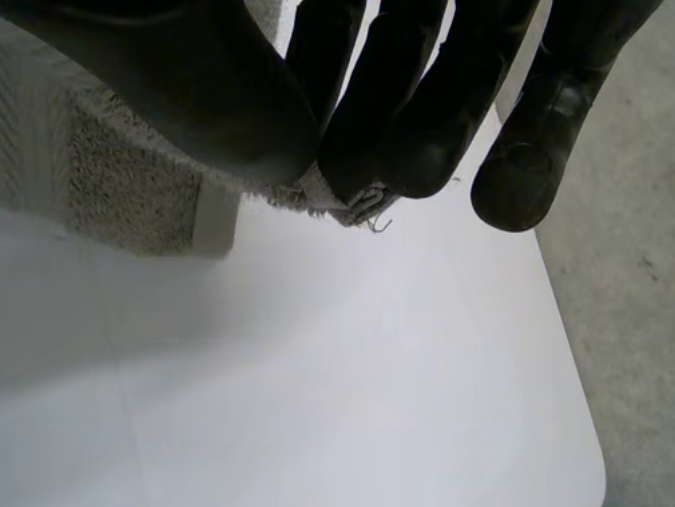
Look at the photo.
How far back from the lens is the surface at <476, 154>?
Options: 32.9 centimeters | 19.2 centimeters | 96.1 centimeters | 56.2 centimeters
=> 56.2 centimeters
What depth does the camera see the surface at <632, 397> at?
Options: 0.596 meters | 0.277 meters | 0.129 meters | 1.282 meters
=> 0.596 meters
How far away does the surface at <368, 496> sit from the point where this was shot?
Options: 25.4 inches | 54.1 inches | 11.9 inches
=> 11.9 inches
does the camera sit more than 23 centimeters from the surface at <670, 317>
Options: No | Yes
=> Yes
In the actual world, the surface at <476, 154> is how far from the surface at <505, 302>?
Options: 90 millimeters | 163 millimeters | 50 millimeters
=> 163 millimeters
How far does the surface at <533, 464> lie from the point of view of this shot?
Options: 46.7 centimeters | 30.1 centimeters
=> 46.7 centimeters
